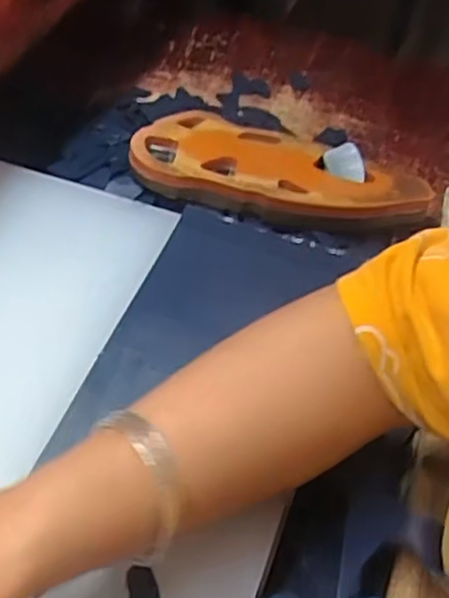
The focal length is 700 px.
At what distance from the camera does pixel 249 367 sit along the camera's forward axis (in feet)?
0.963

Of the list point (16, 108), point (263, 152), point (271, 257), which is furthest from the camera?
point (16, 108)

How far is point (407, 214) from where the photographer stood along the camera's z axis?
55.9cm

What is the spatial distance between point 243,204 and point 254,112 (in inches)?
8.24

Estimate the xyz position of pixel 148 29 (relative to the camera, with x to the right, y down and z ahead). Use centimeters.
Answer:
(-8.8, -30.9, 83.5)

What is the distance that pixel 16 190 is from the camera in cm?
52.6

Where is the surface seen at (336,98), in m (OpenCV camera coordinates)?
(0.116, -0.207, 0.753)

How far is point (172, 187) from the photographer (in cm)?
54.7

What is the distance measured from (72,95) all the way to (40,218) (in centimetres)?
29.3

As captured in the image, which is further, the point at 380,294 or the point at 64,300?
the point at 64,300

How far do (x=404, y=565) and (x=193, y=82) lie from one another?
54.3 centimetres

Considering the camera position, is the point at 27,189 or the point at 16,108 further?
the point at 16,108

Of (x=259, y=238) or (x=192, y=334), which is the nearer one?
(x=192, y=334)

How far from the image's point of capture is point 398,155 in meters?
0.692

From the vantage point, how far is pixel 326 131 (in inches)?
27.88

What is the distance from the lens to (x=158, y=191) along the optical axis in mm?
552

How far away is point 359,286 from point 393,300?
0.064 ft

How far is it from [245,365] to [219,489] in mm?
53

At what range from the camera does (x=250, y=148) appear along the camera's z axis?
592 millimetres

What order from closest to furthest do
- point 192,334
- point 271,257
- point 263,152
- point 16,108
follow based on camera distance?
point 192,334 → point 271,257 → point 263,152 → point 16,108

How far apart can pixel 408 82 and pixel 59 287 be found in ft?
1.700

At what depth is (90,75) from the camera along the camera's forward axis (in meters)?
0.791

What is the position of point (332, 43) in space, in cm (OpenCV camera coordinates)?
(12.4, -29.3, 84.2)
